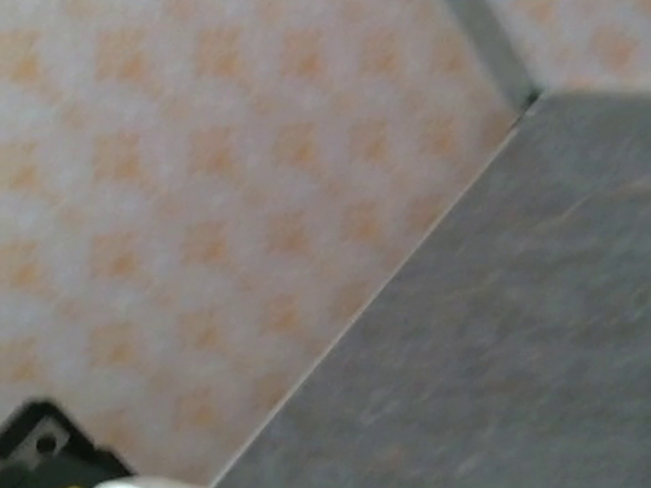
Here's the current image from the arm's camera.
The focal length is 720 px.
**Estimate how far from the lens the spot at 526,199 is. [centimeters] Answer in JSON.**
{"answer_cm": 72.2}

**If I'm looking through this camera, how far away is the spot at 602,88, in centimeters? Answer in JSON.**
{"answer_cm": 77.0}

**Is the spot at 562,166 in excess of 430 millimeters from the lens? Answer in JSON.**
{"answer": true}

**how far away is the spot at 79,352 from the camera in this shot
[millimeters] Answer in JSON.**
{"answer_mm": 711}

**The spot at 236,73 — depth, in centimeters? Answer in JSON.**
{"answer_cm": 73.7}

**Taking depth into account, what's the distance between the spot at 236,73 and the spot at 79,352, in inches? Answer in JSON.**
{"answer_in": 12.7}

